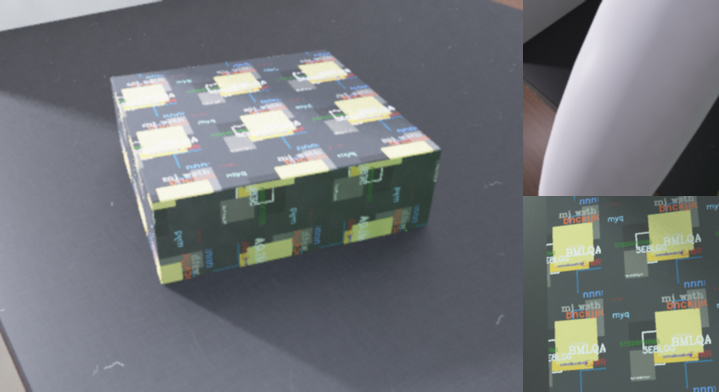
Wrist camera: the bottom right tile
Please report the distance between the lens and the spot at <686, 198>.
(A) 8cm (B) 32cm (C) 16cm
B

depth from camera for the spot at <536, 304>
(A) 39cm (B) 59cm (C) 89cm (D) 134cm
A

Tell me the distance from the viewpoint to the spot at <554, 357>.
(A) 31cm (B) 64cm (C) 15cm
A

